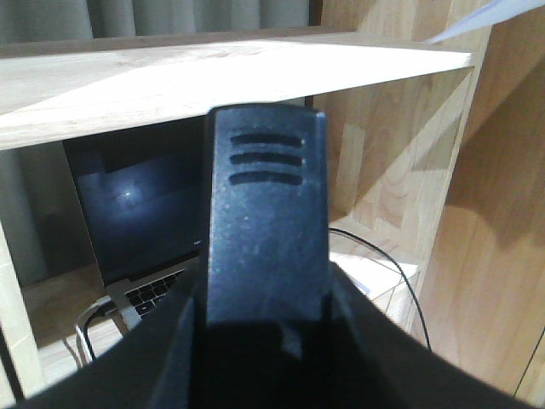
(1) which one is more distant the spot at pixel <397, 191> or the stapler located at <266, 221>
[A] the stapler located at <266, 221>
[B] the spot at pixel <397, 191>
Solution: B
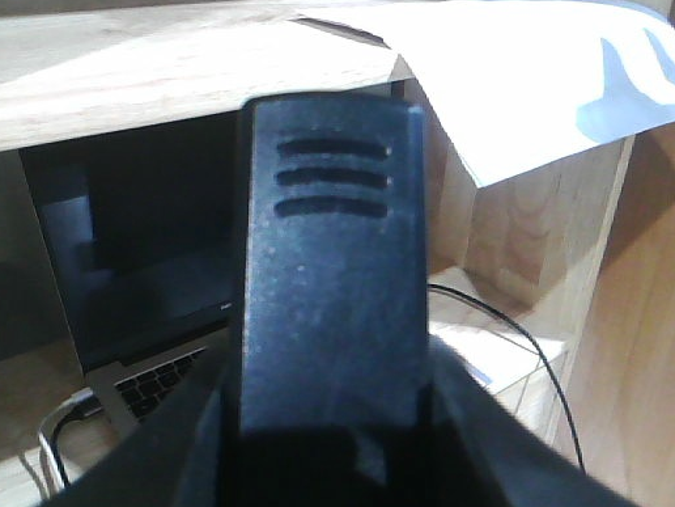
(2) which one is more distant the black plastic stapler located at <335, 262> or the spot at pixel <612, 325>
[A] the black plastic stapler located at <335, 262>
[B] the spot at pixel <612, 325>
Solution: B
